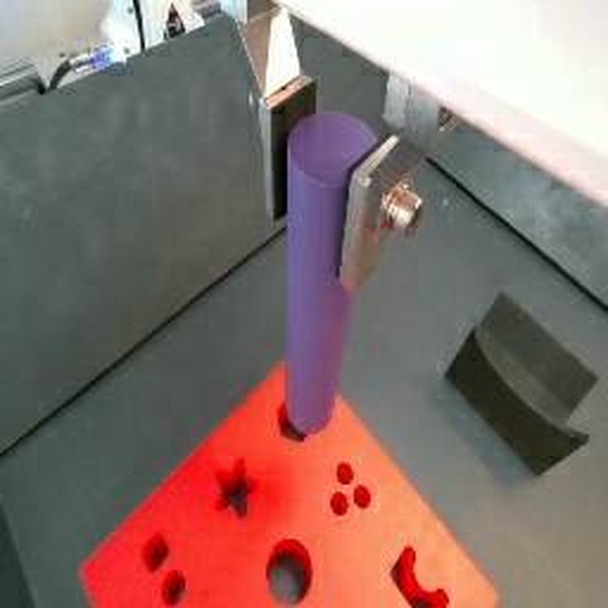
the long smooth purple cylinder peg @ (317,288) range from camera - 6.3 inches
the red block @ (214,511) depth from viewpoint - 11.8 inches
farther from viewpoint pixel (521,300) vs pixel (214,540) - pixel (521,300)
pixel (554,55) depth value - 2.4 inches
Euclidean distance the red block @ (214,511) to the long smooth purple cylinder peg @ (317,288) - 8.1 inches
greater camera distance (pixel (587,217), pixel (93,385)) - pixel (587,217)
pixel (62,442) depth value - 14.4 inches
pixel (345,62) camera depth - 20.8 inches
